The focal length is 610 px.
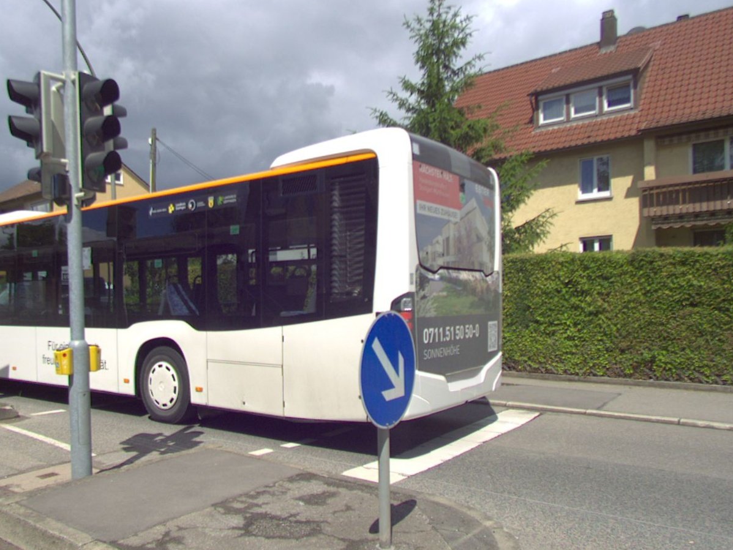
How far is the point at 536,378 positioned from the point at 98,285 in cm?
656

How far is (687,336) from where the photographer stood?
381 inches

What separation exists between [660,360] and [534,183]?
4231 millimetres

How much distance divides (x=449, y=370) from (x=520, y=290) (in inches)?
63.4

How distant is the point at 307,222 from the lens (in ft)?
27.9

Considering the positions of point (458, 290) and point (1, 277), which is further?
point (1, 277)

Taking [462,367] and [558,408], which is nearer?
[462,367]

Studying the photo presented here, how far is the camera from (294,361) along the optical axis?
6.07m

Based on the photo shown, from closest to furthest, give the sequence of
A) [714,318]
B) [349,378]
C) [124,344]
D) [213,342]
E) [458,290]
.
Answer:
1. [458,290]
2. [349,378]
3. [213,342]
4. [124,344]
5. [714,318]

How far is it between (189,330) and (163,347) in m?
0.58

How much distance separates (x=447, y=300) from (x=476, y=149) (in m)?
1.40

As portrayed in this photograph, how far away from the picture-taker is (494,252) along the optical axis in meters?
5.98

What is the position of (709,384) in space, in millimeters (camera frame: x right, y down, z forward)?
(4860, 1536, 9452)

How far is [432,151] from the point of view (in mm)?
5368

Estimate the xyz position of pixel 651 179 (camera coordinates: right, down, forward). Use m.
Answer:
(8.52, -2.80, 19.99)

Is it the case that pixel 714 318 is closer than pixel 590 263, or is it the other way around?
pixel 714 318

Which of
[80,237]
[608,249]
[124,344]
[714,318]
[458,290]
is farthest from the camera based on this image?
[608,249]

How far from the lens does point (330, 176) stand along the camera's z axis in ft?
19.5

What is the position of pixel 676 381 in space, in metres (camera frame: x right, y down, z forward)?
(4.52, 1.55, 9.66)

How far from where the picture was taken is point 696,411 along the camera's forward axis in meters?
7.79

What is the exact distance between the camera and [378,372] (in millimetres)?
5563

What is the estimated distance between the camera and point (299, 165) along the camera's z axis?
6.15m

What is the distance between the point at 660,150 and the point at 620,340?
13673mm
